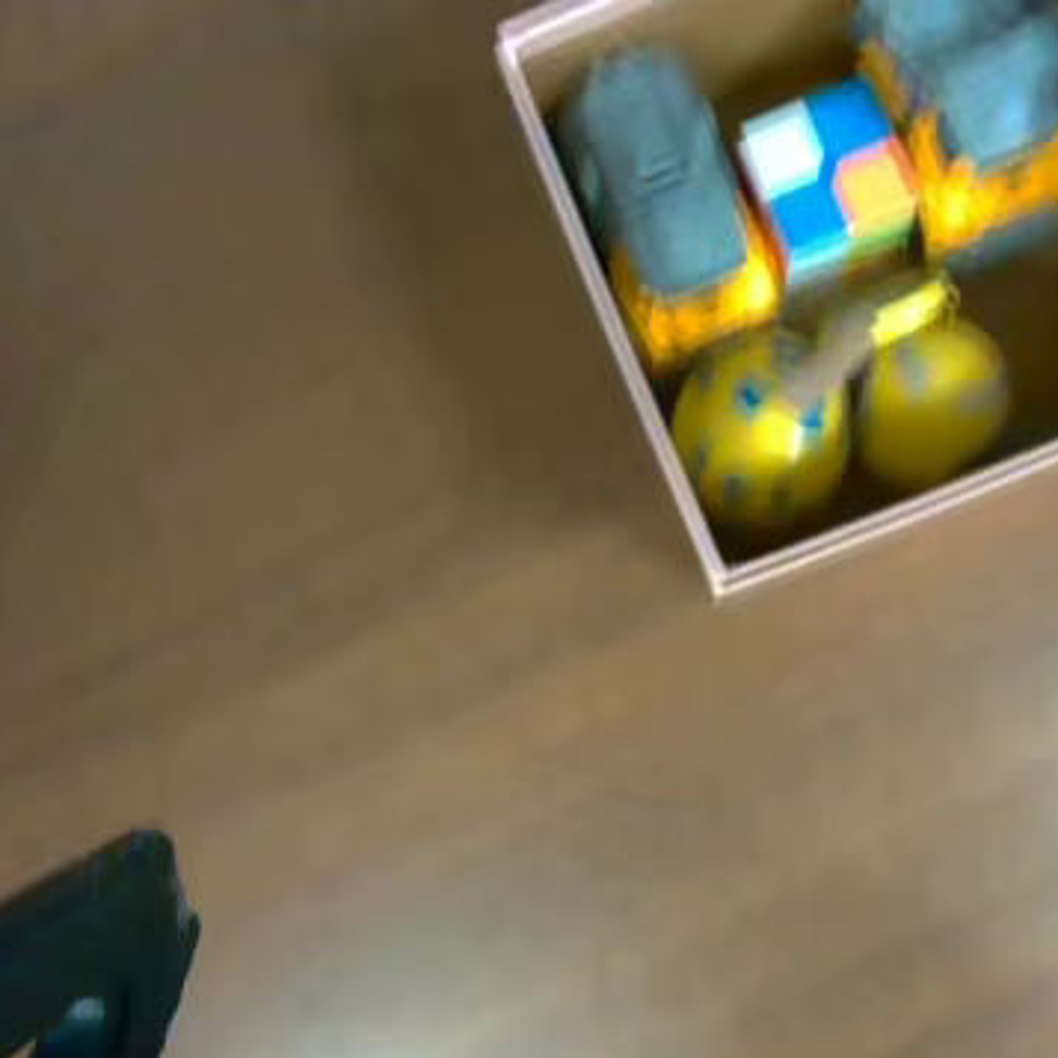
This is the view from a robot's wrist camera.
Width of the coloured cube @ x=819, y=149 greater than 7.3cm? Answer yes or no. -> no
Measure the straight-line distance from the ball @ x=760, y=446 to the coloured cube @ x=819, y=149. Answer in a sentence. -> distance from the ball @ x=760, y=446 to the coloured cube @ x=819, y=149 is roughly 11.0cm
